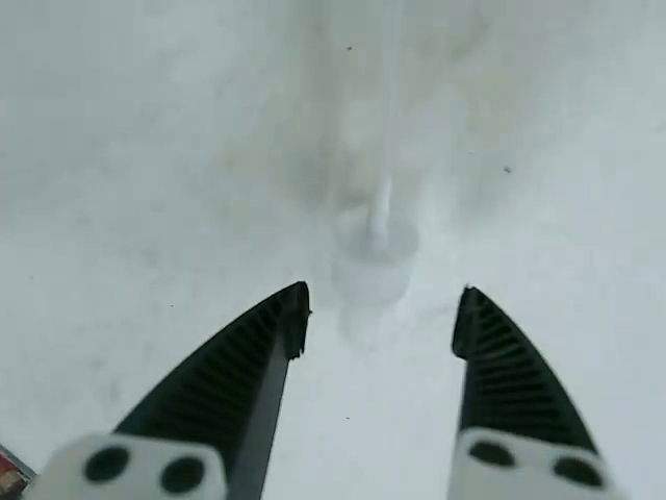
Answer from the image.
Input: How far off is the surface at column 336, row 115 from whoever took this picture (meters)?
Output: 0.150
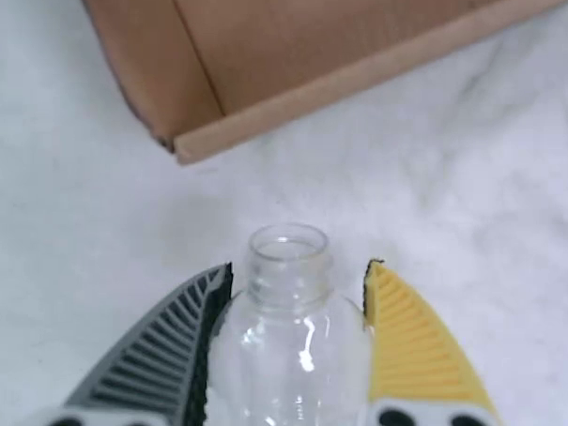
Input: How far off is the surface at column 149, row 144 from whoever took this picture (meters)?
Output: 0.134
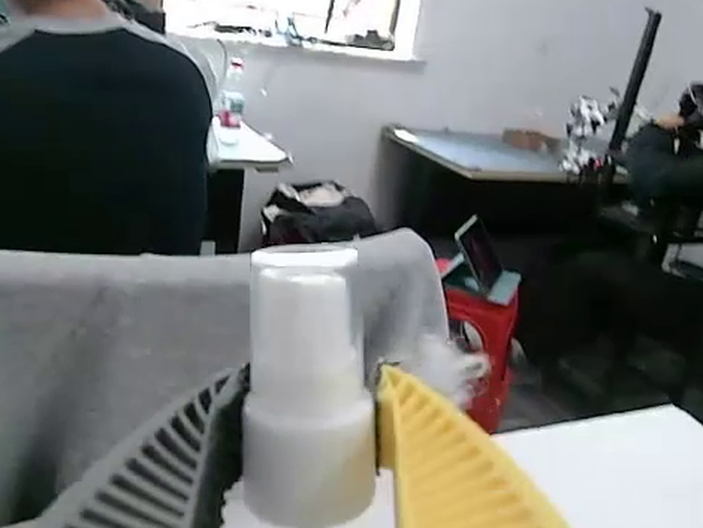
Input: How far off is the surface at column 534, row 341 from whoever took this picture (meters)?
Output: 1.931
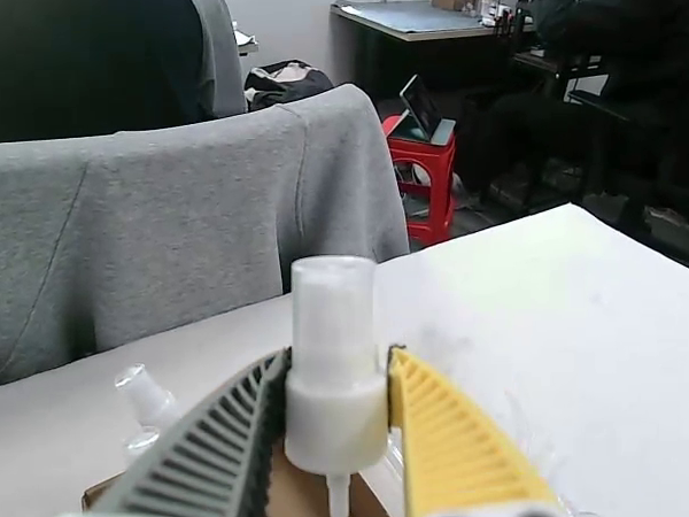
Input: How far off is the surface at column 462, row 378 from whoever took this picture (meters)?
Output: 0.464
